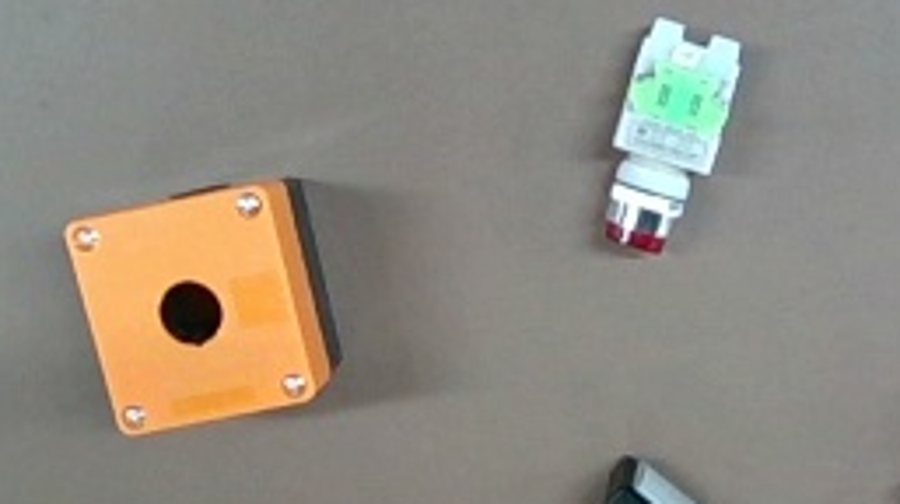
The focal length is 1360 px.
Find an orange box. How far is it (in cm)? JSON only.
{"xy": [204, 281], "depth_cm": 46.5}
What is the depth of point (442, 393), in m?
0.54
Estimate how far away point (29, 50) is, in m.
0.51
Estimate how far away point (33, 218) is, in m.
0.52
